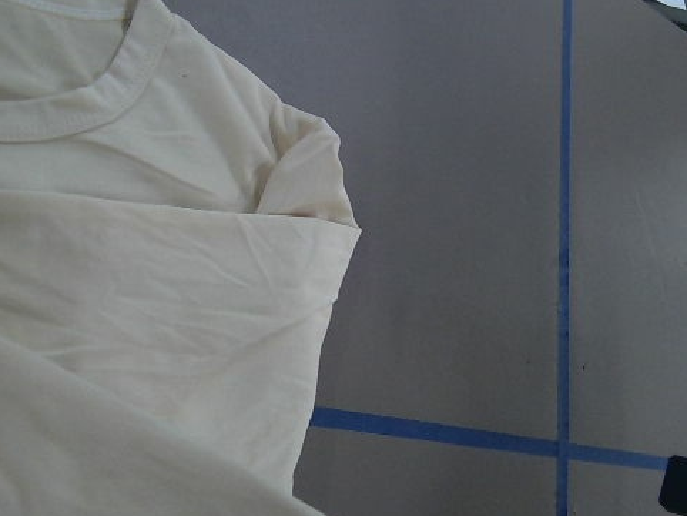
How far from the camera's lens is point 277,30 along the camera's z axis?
370 millimetres

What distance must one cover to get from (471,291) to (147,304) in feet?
0.673

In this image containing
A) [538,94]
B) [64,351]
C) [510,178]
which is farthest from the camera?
[538,94]

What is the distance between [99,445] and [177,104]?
0.168 m

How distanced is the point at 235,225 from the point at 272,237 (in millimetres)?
19

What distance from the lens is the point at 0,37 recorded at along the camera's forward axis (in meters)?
0.285

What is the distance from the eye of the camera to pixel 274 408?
11.74 inches

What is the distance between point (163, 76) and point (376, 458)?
22.1 cm

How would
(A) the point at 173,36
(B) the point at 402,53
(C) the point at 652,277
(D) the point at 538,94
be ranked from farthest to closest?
(C) the point at 652,277, (D) the point at 538,94, (B) the point at 402,53, (A) the point at 173,36

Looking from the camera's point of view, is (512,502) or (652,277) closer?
(512,502)

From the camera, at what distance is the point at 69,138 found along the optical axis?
290 millimetres

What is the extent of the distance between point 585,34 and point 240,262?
1.252 feet

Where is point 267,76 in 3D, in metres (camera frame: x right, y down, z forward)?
(-0.041, -0.098, 0.360)

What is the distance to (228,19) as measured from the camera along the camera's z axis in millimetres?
354

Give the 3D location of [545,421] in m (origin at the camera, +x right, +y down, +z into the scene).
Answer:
(0.129, 0.105, 0.423)

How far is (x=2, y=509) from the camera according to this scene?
0.745ft

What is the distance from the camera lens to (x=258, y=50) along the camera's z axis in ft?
1.182

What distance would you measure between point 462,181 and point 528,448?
0.172m

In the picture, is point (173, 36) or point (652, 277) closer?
point (173, 36)

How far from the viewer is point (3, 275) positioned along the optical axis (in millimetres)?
262

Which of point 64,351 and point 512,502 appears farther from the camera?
point 512,502

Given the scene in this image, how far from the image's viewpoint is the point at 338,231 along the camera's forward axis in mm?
338

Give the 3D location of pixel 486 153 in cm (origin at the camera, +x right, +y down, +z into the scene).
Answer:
(9.6, -7.0, 44.6)
